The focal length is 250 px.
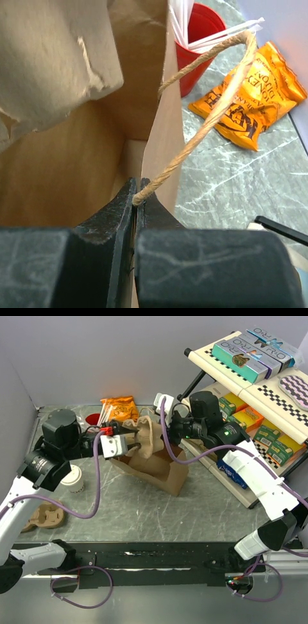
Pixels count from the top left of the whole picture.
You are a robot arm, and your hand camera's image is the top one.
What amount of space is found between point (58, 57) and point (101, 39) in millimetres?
32

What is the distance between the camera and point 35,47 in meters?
0.07

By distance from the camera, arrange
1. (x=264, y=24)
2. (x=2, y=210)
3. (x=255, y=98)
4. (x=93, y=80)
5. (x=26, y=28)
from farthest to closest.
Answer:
(x=264, y=24), (x=255, y=98), (x=2, y=210), (x=93, y=80), (x=26, y=28)

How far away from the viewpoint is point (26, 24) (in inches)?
2.83

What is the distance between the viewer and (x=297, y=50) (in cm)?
55.9

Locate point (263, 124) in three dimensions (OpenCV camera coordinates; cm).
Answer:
(24.0, -6.5, 55.5)

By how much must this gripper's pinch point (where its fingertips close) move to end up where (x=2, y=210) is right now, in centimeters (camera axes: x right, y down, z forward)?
(-11.0, 2.7, 4.5)

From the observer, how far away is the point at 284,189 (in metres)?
0.55

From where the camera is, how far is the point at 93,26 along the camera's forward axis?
0.10 m

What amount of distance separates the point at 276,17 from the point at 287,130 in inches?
10.37

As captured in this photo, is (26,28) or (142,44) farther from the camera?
(142,44)

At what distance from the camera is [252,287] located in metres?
0.03

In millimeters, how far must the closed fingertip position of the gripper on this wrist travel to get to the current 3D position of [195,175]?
377

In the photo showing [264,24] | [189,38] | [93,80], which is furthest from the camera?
[264,24]

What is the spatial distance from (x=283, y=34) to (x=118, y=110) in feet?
1.54

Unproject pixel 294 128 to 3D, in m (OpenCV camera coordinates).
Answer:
(0.335, -0.060, 0.604)

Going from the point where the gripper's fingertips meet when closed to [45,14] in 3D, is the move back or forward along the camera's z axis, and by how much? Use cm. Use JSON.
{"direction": "back", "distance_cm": 7.2}

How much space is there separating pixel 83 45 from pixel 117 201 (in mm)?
65

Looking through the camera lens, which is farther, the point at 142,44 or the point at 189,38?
the point at 189,38

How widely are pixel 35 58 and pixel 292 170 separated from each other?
60.4 cm

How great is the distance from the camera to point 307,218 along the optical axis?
0.54 meters

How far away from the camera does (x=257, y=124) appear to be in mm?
540

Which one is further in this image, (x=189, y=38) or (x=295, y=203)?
(x=295, y=203)

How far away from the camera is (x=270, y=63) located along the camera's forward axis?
0.59 metres

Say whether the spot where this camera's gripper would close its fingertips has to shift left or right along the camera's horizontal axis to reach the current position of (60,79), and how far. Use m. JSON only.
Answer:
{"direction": "left", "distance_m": 0.023}

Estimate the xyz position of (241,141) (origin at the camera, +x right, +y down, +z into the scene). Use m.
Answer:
(0.179, -0.026, 0.524)

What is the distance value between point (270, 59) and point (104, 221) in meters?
0.64
